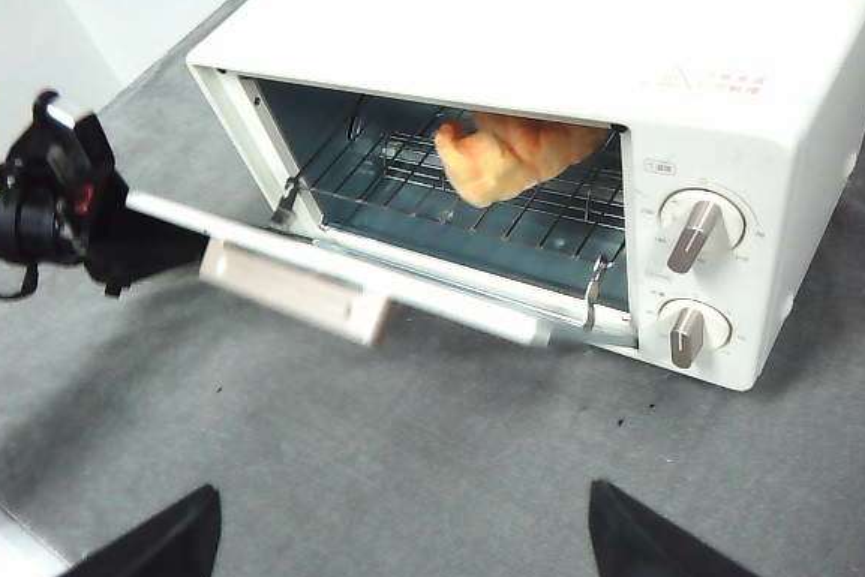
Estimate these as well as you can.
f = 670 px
Which way along the left-right axis of the frame is the oven at (663, 254) from the hand?
Right.
would sliding the bread at (492, 164) to the right take it further from the gripper?
Yes.
i'm wondering: would 11 cm forward take the fingertips past the bread at (492, 164)?
No.
